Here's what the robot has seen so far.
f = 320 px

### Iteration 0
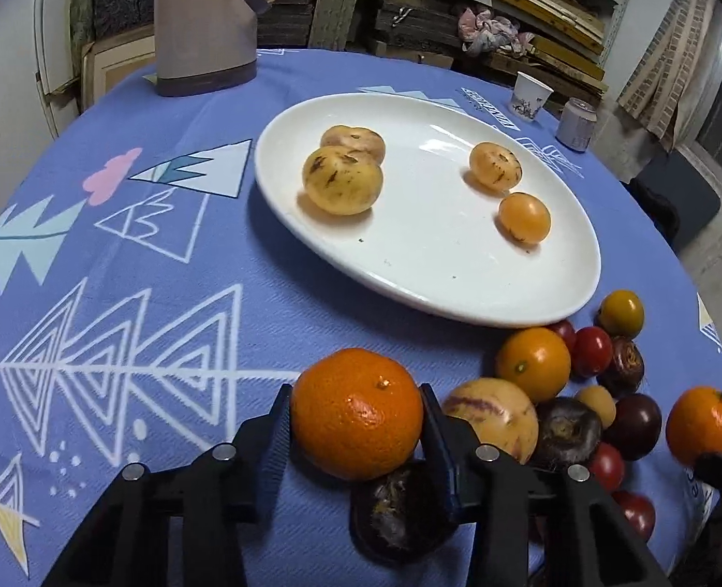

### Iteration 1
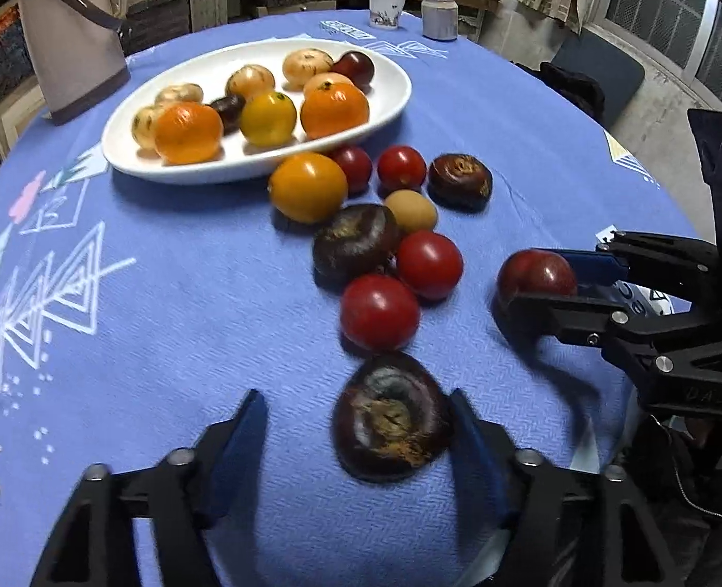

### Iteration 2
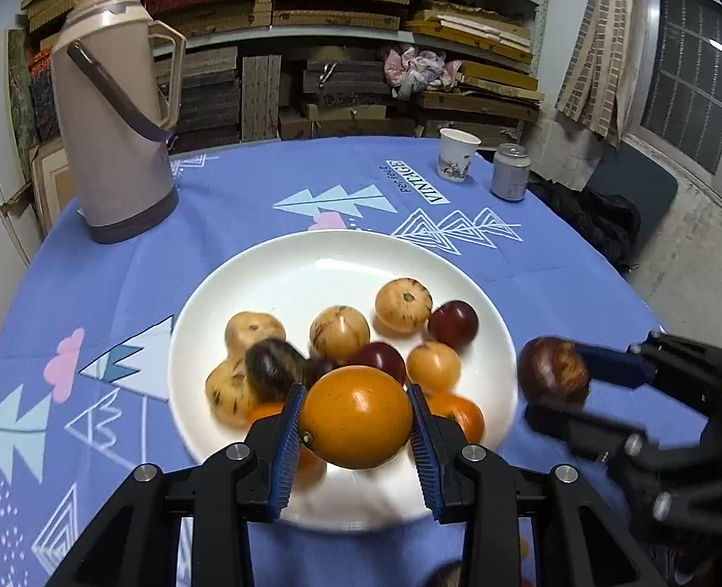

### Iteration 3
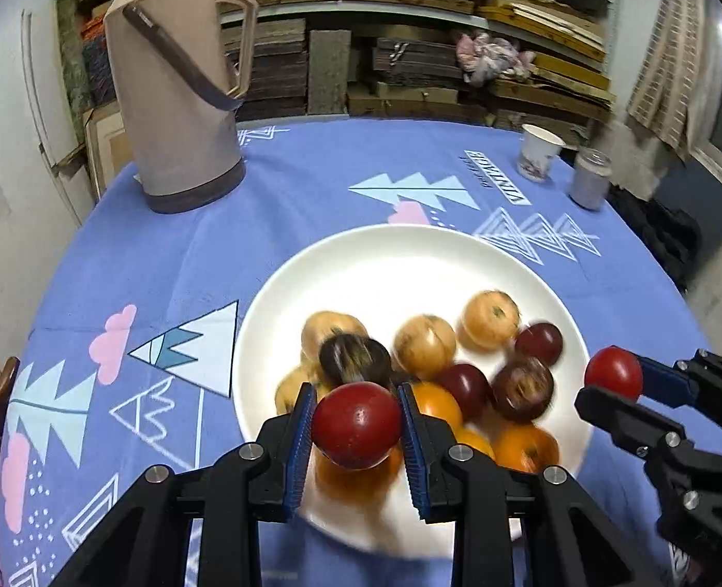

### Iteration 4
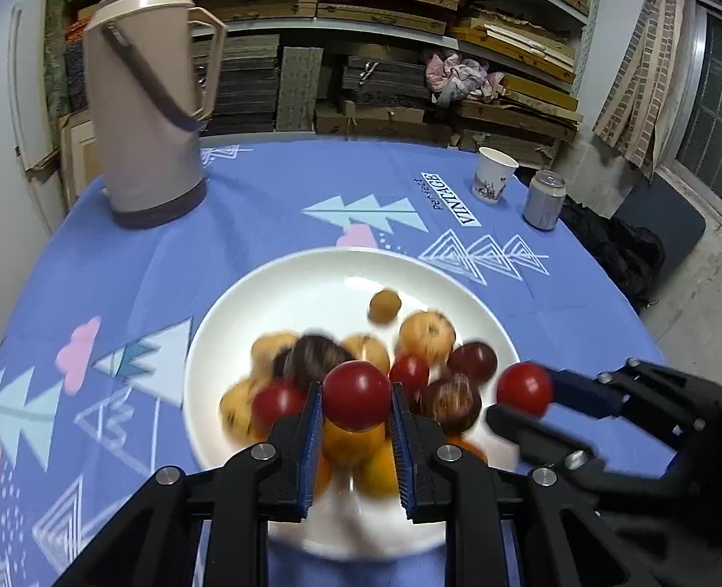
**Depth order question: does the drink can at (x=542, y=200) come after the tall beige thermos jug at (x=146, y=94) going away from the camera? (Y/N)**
Y

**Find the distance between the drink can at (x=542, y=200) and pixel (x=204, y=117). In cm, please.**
51.7

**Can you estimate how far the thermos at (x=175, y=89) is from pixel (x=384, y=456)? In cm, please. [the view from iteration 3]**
38.6

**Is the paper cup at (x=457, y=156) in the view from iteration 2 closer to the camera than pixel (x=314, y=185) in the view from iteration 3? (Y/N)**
N

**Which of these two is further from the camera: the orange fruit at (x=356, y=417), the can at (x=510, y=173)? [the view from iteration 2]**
can

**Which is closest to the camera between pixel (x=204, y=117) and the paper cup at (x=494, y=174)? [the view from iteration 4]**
pixel (x=204, y=117)

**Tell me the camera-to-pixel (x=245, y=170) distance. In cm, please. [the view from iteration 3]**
42.1

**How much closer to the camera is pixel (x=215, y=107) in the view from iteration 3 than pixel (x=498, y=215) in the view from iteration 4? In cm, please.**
18.6

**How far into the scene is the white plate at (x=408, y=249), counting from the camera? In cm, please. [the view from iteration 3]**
28.1

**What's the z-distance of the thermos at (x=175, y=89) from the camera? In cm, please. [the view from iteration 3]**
25.3

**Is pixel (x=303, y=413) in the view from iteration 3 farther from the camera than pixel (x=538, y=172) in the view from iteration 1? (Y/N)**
N

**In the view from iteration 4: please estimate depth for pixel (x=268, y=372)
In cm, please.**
20.1

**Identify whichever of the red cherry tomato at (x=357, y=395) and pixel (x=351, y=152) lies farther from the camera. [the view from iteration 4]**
pixel (x=351, y=152)

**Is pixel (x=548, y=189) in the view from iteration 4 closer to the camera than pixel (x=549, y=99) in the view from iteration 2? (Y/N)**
Y

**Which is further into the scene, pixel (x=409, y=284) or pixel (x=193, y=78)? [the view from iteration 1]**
pixel (x=193, y=78)

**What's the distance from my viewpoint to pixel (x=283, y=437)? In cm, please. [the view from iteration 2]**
8.3

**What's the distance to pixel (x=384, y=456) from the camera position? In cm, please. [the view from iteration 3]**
10.0

